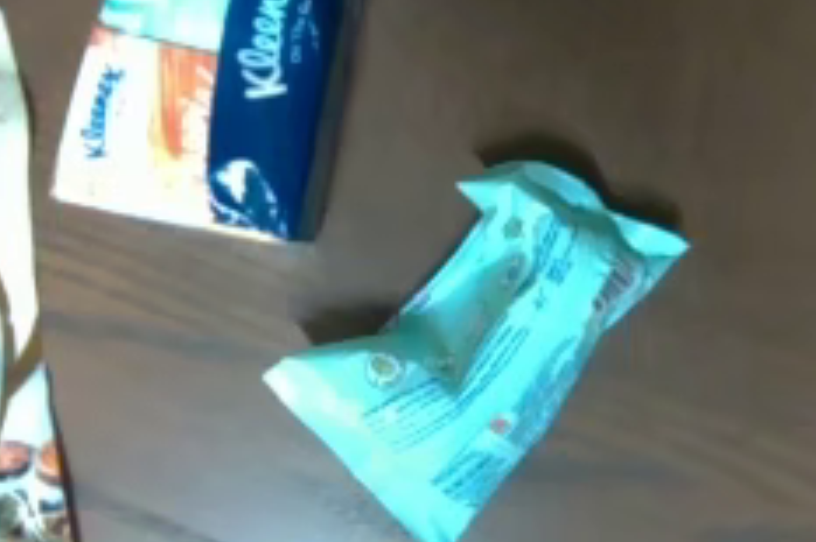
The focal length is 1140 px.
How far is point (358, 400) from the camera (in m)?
0.348
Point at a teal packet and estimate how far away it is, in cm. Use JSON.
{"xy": [436, 396], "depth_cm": 34.5}
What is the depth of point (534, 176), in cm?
36.0
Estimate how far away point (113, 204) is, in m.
0.341
